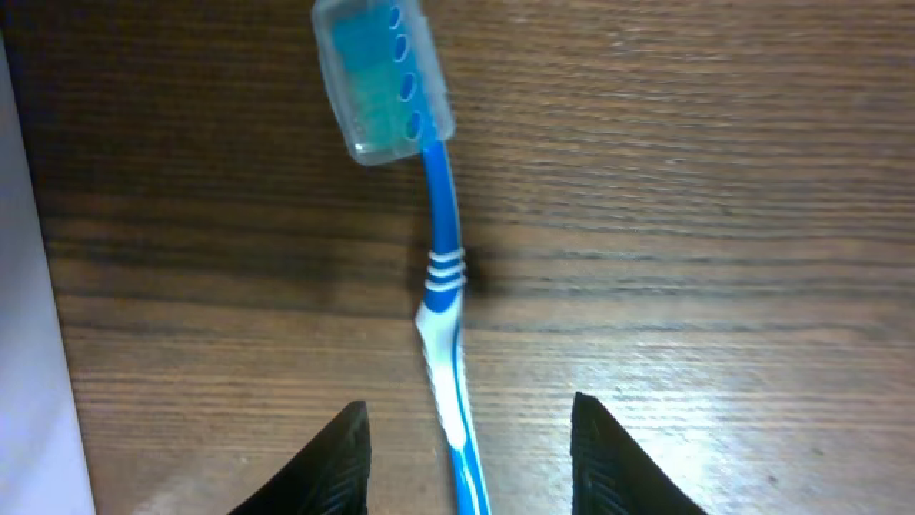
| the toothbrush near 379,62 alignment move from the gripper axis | left by 0.6 in, up by 2.7 in |
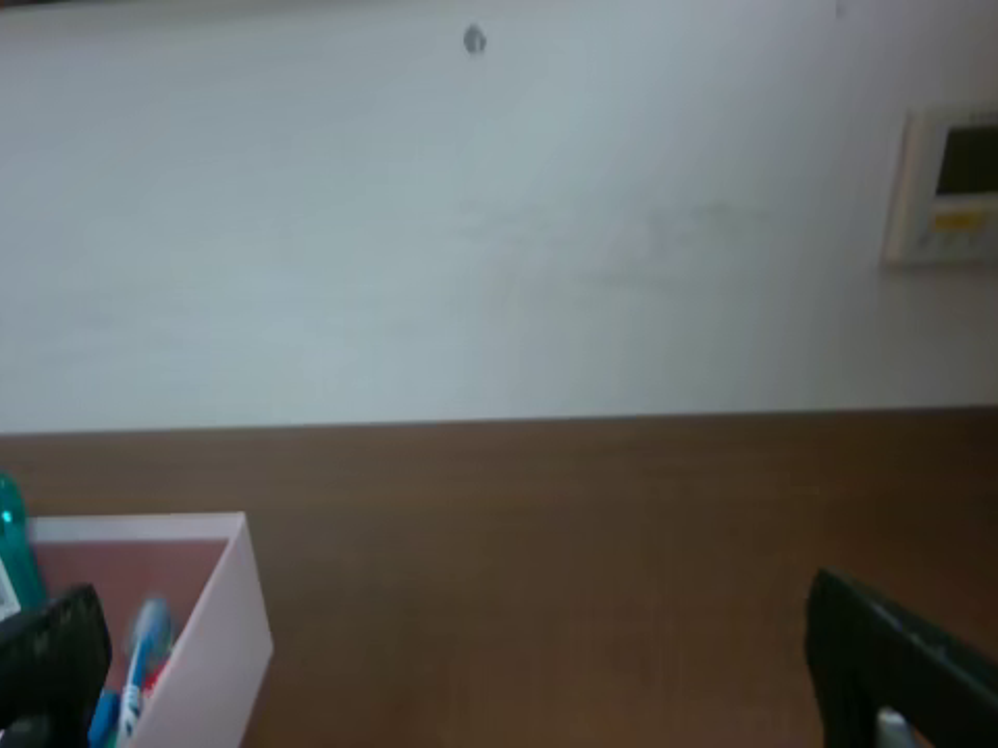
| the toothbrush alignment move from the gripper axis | left by 5.8 in, down by 7.8 in |
